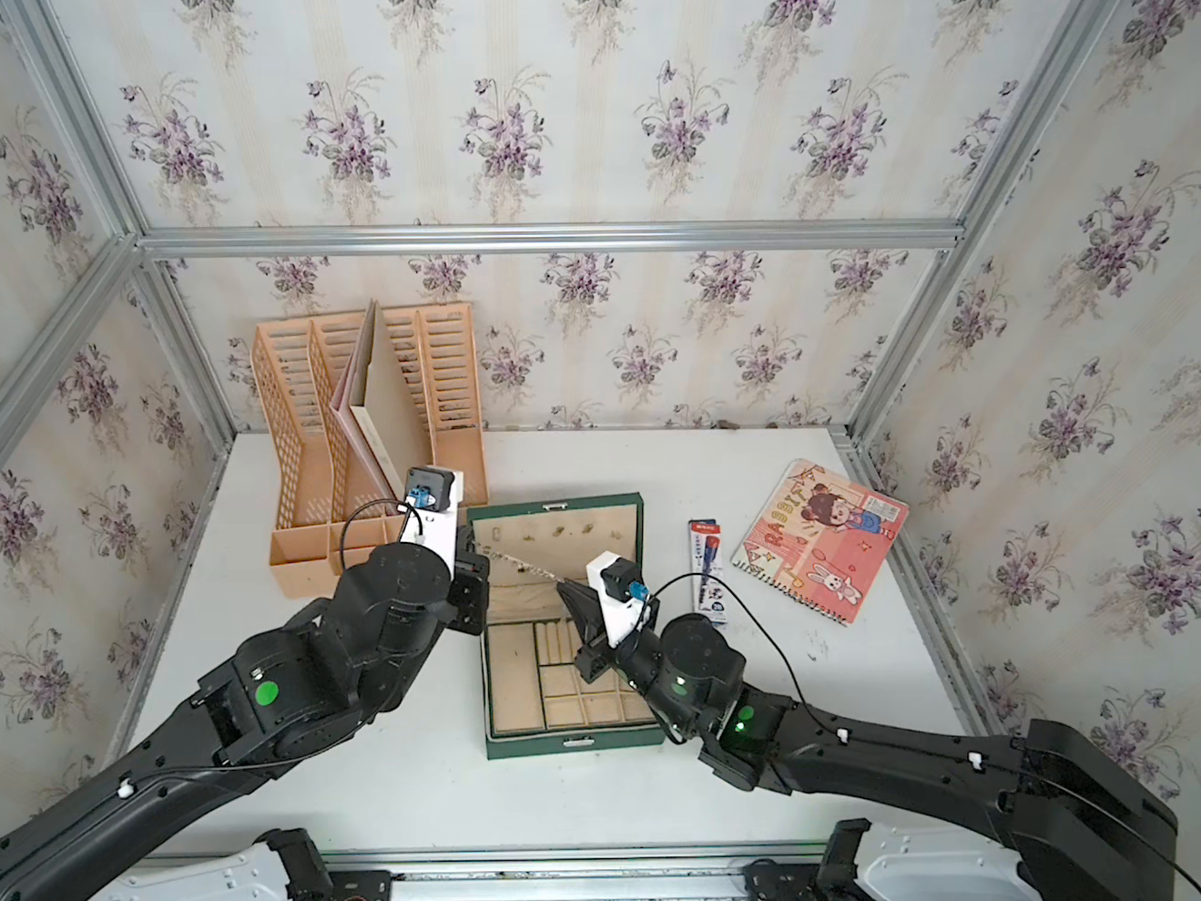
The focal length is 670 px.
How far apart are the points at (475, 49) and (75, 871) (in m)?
0.90
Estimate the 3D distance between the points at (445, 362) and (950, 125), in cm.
77.7
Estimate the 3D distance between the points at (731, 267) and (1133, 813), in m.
0.83
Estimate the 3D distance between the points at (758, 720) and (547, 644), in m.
0.34
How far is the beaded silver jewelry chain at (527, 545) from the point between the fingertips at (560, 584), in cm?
14.1
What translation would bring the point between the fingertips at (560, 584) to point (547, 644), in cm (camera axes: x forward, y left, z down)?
14.8, 0.9, 10.2
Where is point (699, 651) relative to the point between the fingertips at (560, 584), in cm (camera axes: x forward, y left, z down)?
-17.2, -11.2, 3.5
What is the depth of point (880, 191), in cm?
94.7
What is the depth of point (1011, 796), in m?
0.45
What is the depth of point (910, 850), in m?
0.59
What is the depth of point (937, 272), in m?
1.01
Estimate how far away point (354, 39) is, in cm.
80.2
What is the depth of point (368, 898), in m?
0.75
